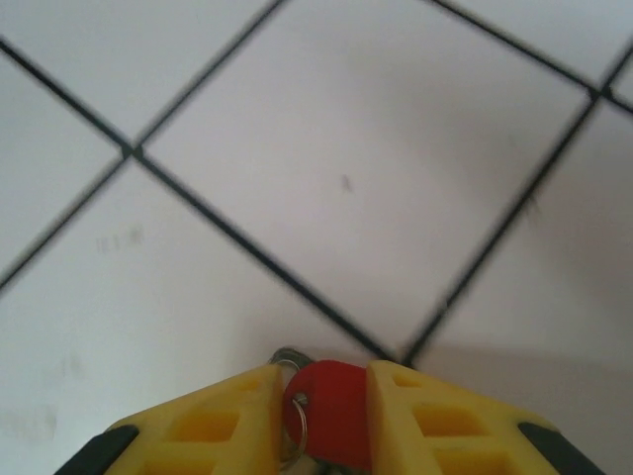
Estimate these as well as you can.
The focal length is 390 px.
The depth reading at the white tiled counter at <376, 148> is 11.4 centimetres.
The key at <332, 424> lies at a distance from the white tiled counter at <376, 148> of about 7.4 centimetres.
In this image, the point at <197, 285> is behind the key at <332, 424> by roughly 2.2 centimetres.
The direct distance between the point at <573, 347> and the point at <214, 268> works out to 9.5 centimetres.
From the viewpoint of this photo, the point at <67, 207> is 11.4 centimetres away.
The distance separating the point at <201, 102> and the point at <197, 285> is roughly 5.7 centimetres.
